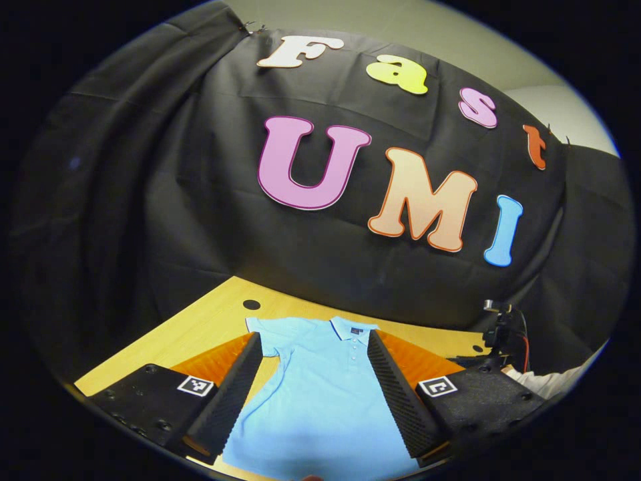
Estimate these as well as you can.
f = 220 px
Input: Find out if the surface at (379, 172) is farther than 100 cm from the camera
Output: No.
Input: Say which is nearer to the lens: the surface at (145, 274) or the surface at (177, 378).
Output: surface at (177, 378)
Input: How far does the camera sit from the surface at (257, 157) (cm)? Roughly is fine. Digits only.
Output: 61
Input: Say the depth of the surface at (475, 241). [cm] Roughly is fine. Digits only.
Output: 57
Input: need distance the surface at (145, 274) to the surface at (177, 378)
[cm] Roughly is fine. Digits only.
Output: 89
